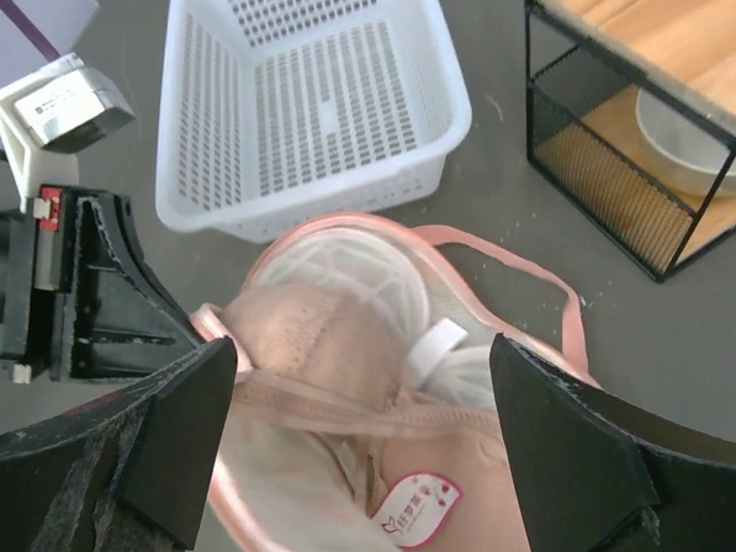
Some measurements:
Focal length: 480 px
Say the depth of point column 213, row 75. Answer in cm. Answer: 53.3 centimeters
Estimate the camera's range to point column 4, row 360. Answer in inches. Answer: 9.0 inches
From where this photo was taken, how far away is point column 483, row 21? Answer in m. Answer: 0.535 meters
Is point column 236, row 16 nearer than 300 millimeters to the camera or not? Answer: no
